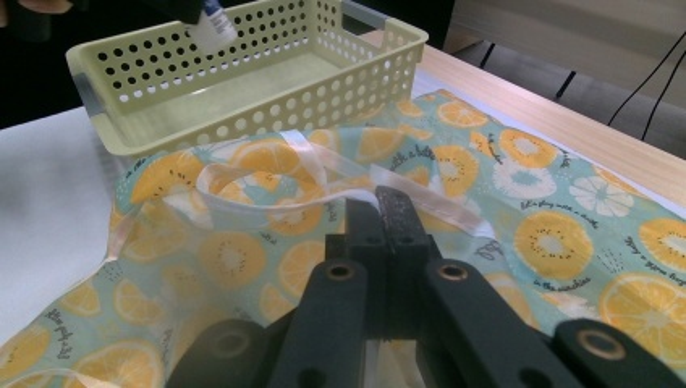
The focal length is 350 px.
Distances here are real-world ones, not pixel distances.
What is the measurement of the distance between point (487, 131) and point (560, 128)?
0.459ft

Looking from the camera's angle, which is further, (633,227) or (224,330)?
(633,227)

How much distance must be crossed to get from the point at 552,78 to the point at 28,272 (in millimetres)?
2051

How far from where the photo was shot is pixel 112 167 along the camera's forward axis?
13.44 inches

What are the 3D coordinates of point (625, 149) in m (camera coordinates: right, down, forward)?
(0.293, -0.045, 0.361)

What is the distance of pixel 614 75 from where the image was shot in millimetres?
1204

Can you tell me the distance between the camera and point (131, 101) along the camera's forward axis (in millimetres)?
391

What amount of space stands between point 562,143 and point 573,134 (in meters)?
0.022

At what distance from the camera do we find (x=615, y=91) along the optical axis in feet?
5.255

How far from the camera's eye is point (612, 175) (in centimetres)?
27.7

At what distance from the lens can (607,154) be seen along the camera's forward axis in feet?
1.170

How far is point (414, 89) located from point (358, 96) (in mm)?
137

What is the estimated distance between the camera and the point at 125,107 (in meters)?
0.390

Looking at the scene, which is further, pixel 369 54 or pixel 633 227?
pixel 369 54

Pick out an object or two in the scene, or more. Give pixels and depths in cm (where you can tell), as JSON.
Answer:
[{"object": "fruit bag", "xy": [558, 235], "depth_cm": 25.1}, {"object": "pale ribbon handle", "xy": [267, 173]}, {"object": "basket", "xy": [267, 89]}]

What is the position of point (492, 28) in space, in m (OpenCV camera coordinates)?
(0.626, -0.689, 1.457)

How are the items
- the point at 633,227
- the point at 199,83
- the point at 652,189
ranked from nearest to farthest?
the point at 633,227
the point at 652,189
the point at 199,83

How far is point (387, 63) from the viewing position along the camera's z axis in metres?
0.332
